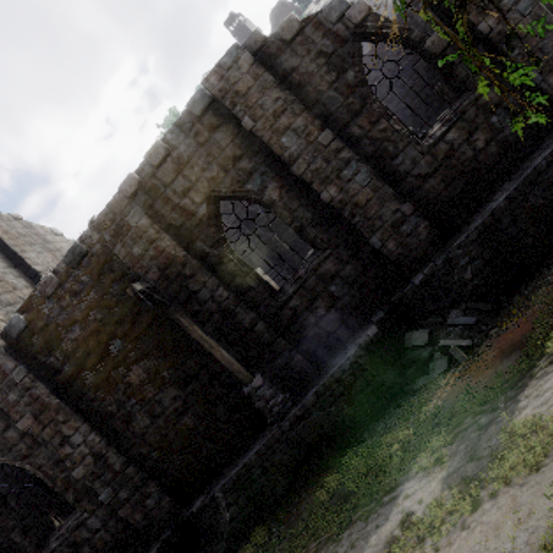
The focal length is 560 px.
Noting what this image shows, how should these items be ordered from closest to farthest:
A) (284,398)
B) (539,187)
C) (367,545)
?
1. (367,545)
2. (539,187)
3. (284,398)

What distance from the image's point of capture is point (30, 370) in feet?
49.7

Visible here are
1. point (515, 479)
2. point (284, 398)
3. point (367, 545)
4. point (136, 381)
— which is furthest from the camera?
point (136, 381)

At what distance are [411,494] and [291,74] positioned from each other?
1014cm

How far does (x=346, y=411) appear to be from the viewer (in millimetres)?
12826

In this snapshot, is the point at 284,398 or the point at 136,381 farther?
the point at 136,381

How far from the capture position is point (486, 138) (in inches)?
550

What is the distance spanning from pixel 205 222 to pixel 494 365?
792cm

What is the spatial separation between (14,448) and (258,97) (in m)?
11.5

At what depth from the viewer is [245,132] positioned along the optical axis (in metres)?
14.3

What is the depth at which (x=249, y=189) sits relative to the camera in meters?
14.5

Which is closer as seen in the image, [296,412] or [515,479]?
[515,479]

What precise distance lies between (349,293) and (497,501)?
8.02m

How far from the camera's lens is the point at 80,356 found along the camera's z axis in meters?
15.2

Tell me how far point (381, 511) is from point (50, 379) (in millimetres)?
10162

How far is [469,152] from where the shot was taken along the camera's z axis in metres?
14.0

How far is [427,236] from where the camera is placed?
550 inches

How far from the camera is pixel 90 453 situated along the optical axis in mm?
15124

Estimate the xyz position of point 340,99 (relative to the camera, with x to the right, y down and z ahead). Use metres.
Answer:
(1.60, -4.37, 14.11)

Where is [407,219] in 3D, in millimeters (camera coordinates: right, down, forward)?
(3245, -1402, 13951)

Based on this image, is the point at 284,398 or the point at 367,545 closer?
the point at 367,545

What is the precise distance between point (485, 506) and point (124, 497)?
11029 millimetres

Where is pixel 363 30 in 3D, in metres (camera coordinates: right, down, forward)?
(2.14, -6.00, 14.00)
